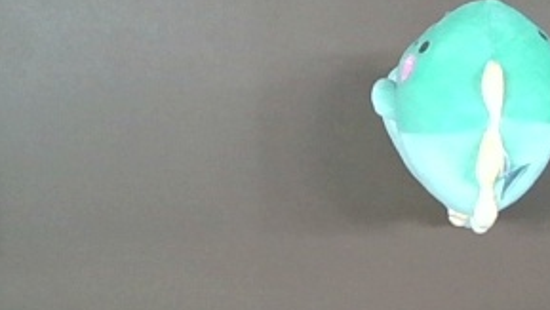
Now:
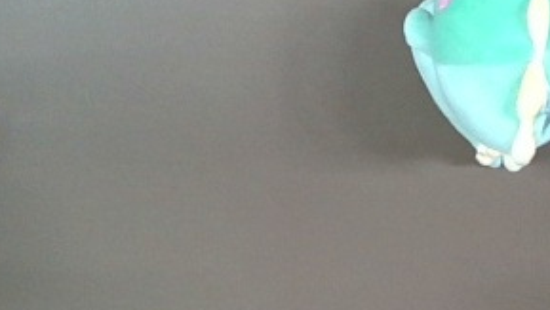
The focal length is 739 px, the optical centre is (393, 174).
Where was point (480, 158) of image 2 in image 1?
[452, 220]
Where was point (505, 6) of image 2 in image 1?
[461, 77]
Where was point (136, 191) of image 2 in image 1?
[119, 260]
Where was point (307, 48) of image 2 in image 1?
[283, 117]
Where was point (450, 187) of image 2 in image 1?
[427, 247]
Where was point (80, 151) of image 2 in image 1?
[64, 222]
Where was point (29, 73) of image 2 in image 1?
[15, 148]
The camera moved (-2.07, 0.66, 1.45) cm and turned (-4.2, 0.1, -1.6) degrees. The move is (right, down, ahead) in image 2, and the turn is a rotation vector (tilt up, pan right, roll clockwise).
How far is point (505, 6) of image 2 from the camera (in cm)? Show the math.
In image 1: (461, 77)
Lens distortion: small
With the camera's turn undone = (461, 77) rotated by (4.2, -0.1, 1.6) degrees = (464, 23)
Disparity in x = 464 − 505 = -41 px
Pixels from centre = 464 − 393 = 71 px
Depth = (focal length × move right − pixels from centre × move ahead) / disparity = (739 × (-2.07) − 71 × 1.45) / (-41) = (-1529.73 − 102.95) / (-41) = -1632.68 / (-41) = 39.8 cm
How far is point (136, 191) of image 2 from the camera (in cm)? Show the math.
In image 1: (119, 260)
Lens distortion: small
With the camera's turn undone = (119, 260) rotated by (4.2, -0.1, 1.6) degrees = (117, 198)
Disparity in x = 117 − 136 = -19 px
Pixels from centre = 117 − 393 = -276 px
Depth = (focal length × move right − pixels from centre × move ahead) / disparity = (739 × (-2.07) − (-276) × 1.45) / (-19) = (-1529.73 − (-400.2)) / (-19) = -1129.53 / (-19) = 59.4 cm
